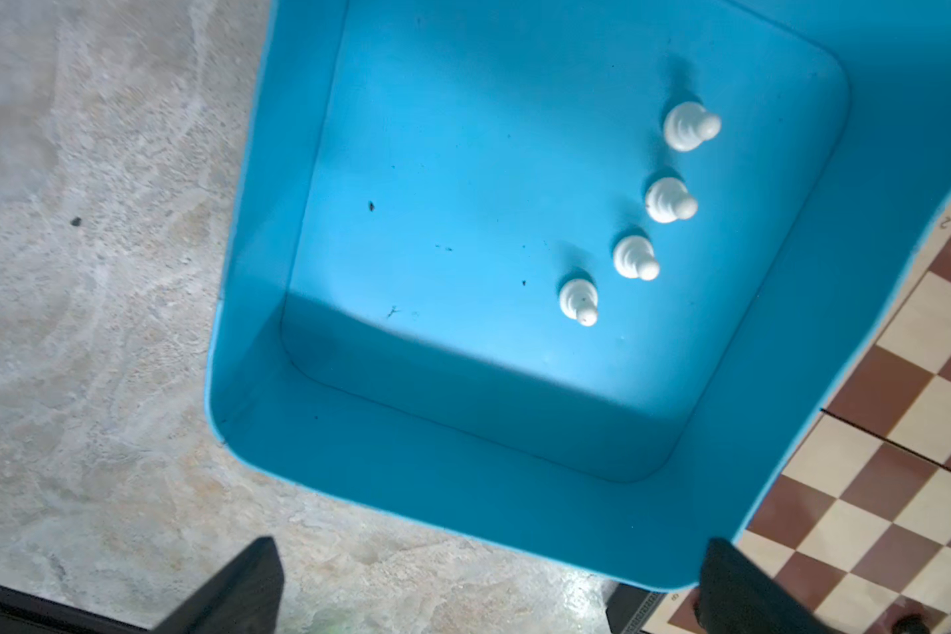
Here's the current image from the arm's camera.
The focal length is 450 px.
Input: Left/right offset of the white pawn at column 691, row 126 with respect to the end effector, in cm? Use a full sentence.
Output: The left-right offset of the white pawn at column 691, row 126 with respect to the end effector is 7.1 cm right.
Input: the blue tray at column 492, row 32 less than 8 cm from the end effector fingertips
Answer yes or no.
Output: no
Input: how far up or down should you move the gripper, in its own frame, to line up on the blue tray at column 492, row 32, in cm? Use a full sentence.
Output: The up/down move of the end effector in its own frame that lines it up with the blue tray at column 492, row 32 is 9.6 cm up.
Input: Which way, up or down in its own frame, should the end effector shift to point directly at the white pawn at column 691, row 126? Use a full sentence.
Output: For pointing at the white pawn at column 691, row 126, the required vertical shift in the gripper frame is up.
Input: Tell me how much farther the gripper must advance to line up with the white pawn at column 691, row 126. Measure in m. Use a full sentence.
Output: The along-axis distance from the fingertips to the white pawn at column 691, row 126 works out to 0.099 m.
